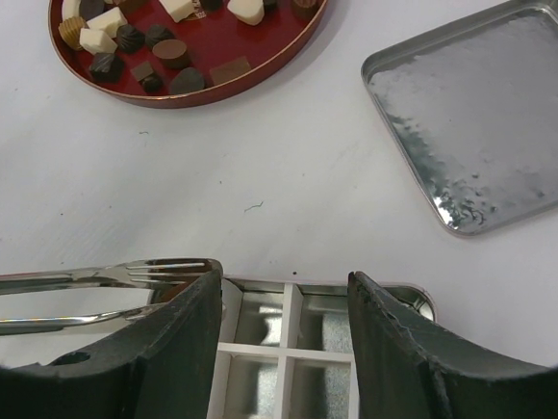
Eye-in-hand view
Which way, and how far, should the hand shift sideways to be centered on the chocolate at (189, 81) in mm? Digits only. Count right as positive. -87
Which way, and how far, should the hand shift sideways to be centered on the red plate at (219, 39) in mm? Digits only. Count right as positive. -65
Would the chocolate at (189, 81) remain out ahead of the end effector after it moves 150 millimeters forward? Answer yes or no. yes
